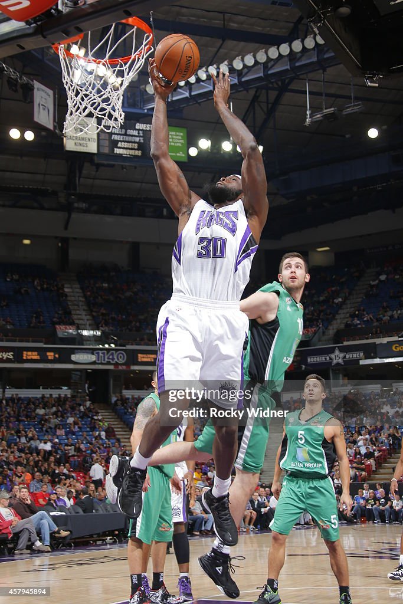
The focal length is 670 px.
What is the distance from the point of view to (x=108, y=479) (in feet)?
14.5

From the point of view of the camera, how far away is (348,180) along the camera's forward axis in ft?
89.8

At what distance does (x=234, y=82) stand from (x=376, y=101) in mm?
5971

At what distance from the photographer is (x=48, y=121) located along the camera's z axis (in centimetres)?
1897

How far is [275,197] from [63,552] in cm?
2293

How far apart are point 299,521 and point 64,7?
1565 cm

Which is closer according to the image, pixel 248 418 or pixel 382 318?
pixel 248 418

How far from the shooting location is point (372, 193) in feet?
93.8

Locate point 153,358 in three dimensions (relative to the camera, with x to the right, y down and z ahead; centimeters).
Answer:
(-195, 230, 2689)

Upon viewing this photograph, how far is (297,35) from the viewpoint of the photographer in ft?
68.0

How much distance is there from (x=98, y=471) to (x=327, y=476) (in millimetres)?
11441

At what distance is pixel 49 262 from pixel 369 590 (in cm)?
2717

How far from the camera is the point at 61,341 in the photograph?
25.5 metres

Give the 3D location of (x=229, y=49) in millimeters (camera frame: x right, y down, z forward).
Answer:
(954, -8492, 22453)

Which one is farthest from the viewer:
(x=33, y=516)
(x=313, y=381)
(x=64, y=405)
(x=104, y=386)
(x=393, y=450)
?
(x=104, y=386)

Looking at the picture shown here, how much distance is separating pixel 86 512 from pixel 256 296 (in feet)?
32.9

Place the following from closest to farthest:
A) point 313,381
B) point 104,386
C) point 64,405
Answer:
point 313,381 < point 64,405 < point 104,386

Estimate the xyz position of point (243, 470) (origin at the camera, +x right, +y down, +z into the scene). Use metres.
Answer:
(0.29, 1.15, 4.55)

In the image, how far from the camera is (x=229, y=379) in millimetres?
3918

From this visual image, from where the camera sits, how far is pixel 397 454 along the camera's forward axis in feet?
56.5

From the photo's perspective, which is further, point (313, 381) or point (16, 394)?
point (16, 394)

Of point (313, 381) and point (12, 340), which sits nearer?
point (313, 381)

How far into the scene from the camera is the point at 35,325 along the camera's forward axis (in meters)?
26.6
